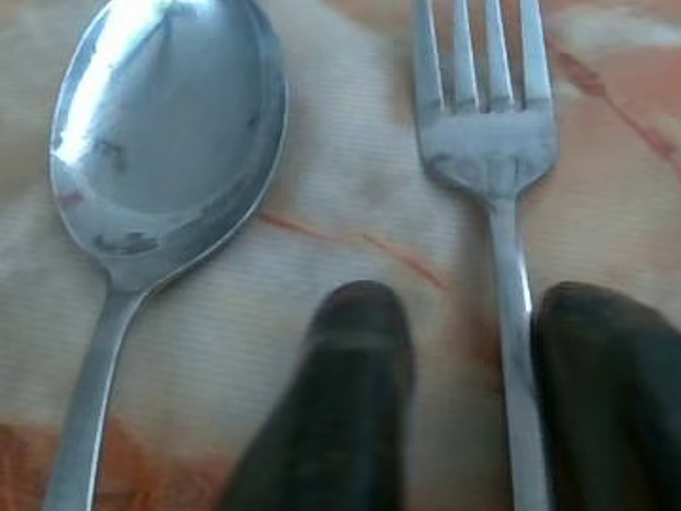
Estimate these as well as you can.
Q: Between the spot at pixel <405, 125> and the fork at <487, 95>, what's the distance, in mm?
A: Measured point to point, the spot at pixel <405, 125> and the fork at <487, 95> are 15 mm apart.
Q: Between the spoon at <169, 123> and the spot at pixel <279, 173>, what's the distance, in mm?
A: Measured point to point, the spoon at <169, 123> and the spot at pixel <279, 173> are 23 mm apart.
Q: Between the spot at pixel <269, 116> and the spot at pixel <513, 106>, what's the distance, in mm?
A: Measured point to point, the spot at pixel <269, 116> and the spot at pixel <513, 106> are 41 mm apart.
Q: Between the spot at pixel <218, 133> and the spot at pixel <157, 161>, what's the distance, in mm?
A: Measured point to point, the spot at pixel <218, 133> and the spot at pixel <157, 161> are 11 mm apart.
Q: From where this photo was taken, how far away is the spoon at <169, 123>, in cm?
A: The spoon at <169, 123> lies at roughly 13.6 cm from the camera.
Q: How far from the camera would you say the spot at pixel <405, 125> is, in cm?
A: Relative to the camera, the spot at pixel <405, 125> sits at a depth of 13.0 cm.
